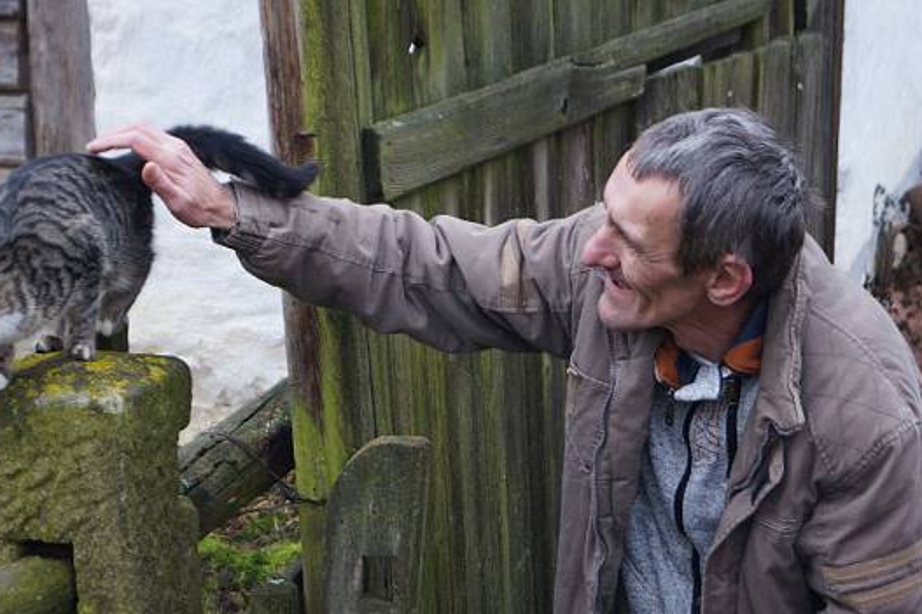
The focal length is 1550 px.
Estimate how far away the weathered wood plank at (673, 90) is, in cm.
390.2
